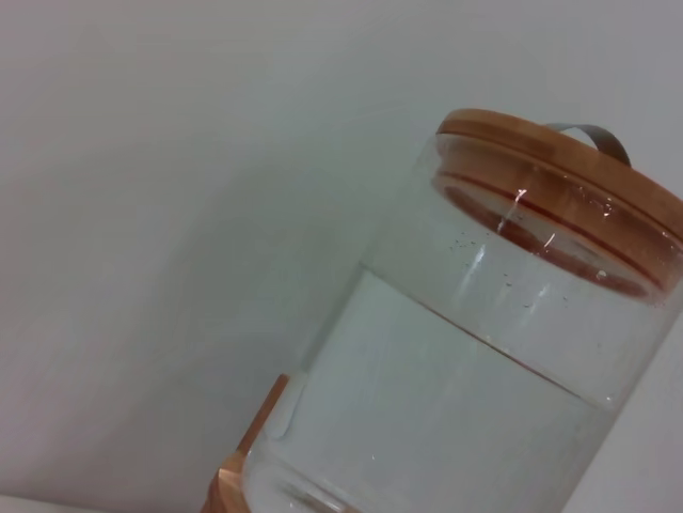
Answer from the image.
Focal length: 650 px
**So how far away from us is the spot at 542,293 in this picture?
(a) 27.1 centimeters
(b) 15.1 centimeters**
(a) 27.1 centimeters

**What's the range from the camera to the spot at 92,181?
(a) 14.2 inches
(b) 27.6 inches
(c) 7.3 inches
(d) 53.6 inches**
(a) 14.2 inches

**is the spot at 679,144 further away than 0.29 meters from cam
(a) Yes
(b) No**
(a) Yes

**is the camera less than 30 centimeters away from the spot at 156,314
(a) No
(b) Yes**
(a) No

